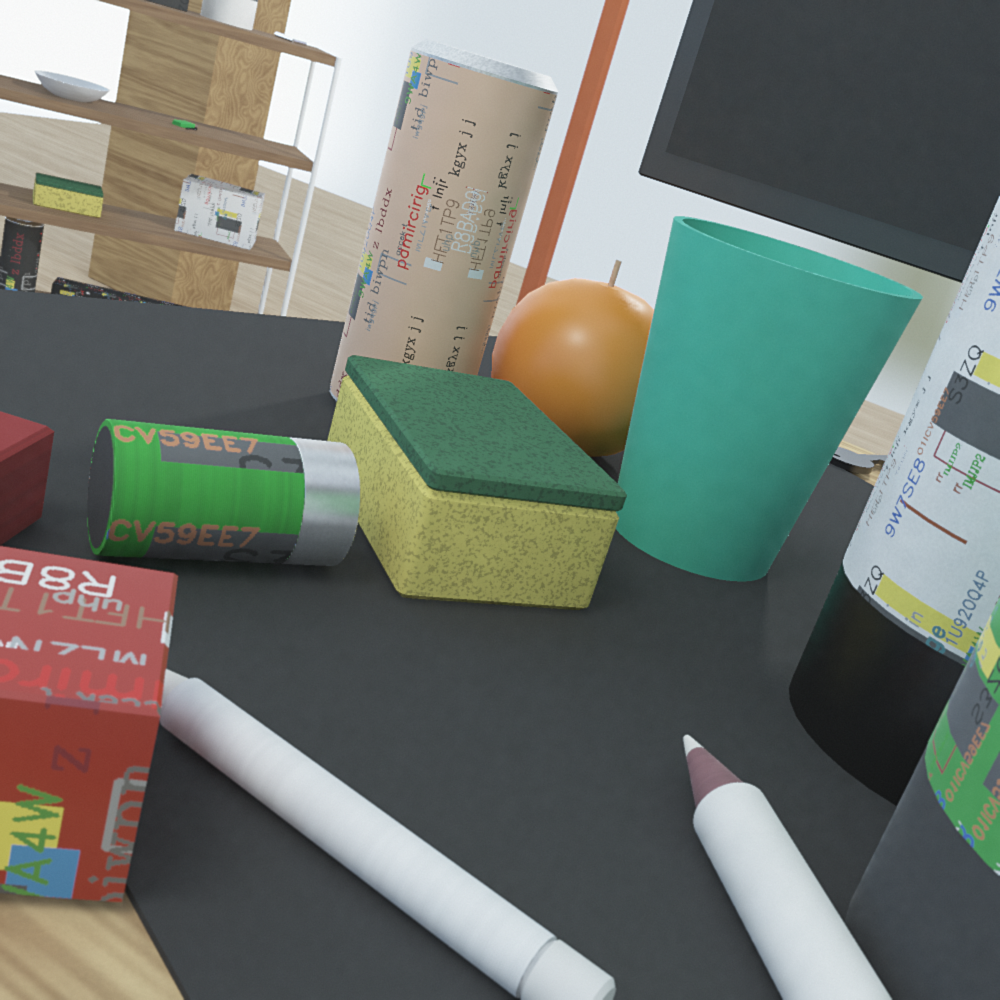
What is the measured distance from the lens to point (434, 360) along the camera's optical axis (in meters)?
0.411

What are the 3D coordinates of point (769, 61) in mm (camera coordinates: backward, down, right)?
(-445, -170, 104)

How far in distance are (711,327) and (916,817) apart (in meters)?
0.180

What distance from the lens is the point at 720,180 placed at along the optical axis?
463 millimetres

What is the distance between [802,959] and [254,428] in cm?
25.7

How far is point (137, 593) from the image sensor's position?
0.196 metres

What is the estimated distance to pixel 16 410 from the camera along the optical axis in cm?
34.6

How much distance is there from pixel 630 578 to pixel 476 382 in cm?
8.1

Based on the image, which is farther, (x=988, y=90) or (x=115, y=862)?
(x=988, y=90)

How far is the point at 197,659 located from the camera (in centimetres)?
25.0

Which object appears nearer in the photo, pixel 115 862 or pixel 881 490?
pixel 115 862

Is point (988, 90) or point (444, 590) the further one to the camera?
point (988, 90)

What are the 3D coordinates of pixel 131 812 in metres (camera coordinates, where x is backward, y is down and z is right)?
(-0.174, 0.047, -0.056)

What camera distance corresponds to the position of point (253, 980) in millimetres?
174

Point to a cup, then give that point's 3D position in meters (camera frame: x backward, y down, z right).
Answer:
(747,392), at (-0.350, -0.033, 0.076)

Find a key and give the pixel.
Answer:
(856,461)

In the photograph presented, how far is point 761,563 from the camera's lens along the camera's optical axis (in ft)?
1.264

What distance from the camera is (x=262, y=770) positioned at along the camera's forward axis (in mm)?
208

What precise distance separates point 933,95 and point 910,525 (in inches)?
8.71
